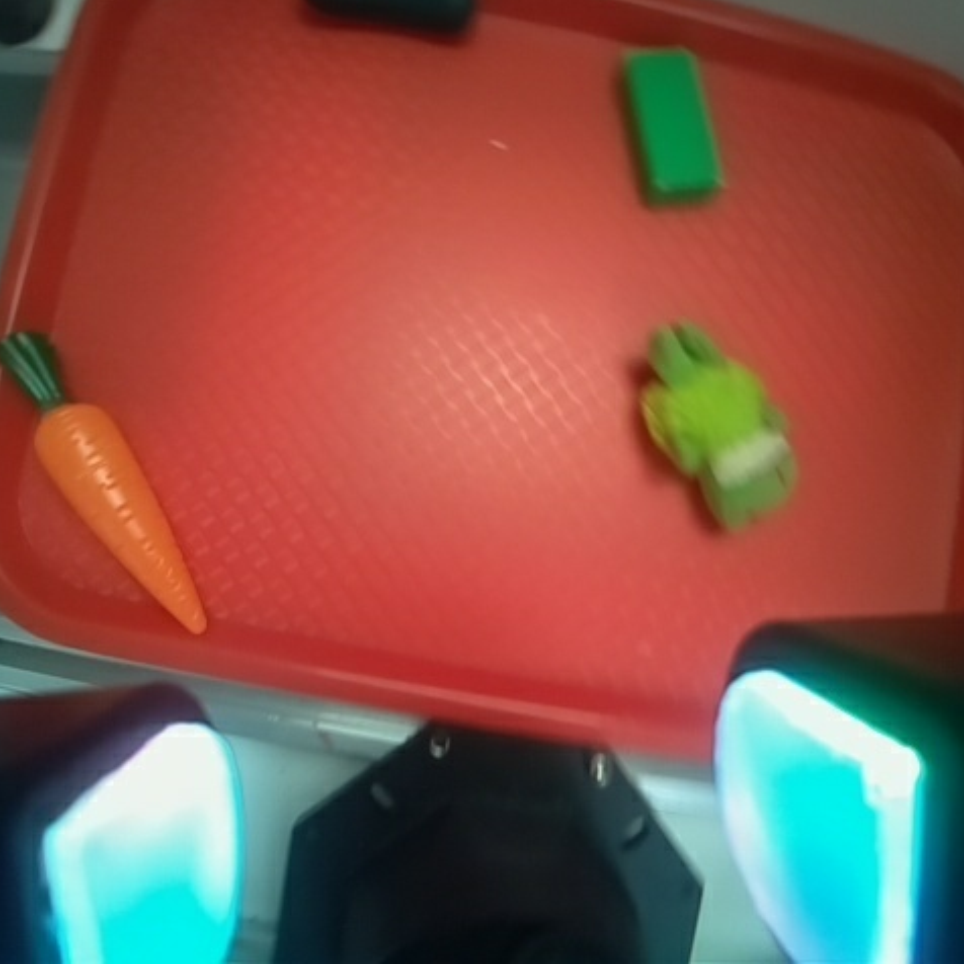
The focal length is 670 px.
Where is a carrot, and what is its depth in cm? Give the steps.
Location: (84, 452)
Edges: (2, 339), (206, 624)
Apparent span = √((206 − 2)² + (624 − 339)²) = 350 px
Actual span ≈ 12.3 cm
Depth = focal length × actual span / apparent span = 670 × 12.3 / 350 = 23.5 cm
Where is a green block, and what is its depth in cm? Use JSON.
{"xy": [669, 108], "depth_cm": 25.9}
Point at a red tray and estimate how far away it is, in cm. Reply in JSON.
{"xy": [359, 274], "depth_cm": 26.0}
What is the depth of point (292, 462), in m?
0.253
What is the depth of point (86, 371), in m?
0.250
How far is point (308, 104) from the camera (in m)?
0.264
